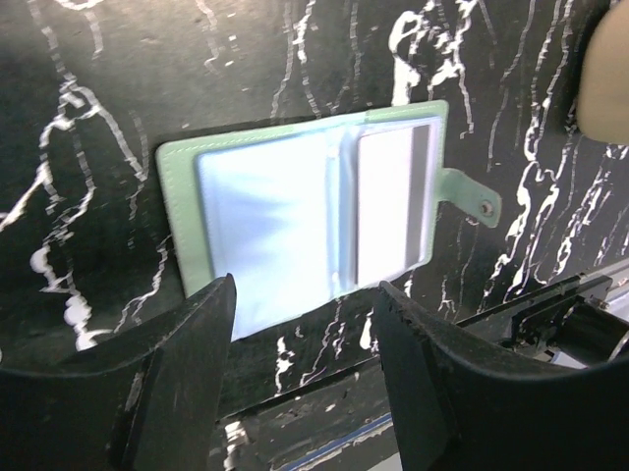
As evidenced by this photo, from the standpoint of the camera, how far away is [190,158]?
15.2cm

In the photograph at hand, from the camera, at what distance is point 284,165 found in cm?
17.3

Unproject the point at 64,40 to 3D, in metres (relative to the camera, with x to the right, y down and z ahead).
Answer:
(-0.077, -0.063, 0.120)

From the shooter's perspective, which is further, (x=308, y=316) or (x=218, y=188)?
(x=308, y=316)

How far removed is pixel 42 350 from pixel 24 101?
0.095 meters

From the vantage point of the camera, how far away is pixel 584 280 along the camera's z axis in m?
0.440

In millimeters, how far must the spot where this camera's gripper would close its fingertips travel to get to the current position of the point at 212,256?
48

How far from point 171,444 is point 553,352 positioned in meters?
0.474

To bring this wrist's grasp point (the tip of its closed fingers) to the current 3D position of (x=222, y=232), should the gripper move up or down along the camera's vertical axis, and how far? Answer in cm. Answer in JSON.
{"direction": "up", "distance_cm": 2.2}

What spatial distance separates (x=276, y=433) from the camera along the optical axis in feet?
0.828

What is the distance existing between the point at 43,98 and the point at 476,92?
0.218m

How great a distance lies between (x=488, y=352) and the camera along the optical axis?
0.078 m

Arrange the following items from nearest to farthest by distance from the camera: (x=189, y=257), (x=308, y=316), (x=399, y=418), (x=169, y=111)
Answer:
(x=399, y=418)
(x=169, y=111)
(x=189, y=257)
(x=308, y=316)

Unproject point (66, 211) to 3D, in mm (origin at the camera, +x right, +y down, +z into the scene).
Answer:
(-87, -10, 138)

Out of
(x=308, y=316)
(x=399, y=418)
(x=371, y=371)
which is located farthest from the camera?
(x=371, y=371)

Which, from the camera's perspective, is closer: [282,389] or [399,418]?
[399,418]

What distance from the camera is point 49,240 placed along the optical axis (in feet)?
0.456

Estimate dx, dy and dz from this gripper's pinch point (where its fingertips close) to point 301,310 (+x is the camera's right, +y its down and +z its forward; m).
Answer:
(-0.002, 0.020, 0.061)

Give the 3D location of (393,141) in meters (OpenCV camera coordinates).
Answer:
(0.044, -0.049, 0.197)

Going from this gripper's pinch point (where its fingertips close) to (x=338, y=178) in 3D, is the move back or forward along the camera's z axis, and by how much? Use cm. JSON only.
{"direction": "forward", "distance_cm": 4.0}

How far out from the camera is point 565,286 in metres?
0.416

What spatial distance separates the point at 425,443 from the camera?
85 mm

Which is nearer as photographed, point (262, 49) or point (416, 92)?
point (262, 49)

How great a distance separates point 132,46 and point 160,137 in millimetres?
32

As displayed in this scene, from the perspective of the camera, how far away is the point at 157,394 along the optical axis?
7.6 cm

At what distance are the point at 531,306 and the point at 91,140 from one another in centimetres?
41.0

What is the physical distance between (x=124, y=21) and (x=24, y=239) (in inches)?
3.28
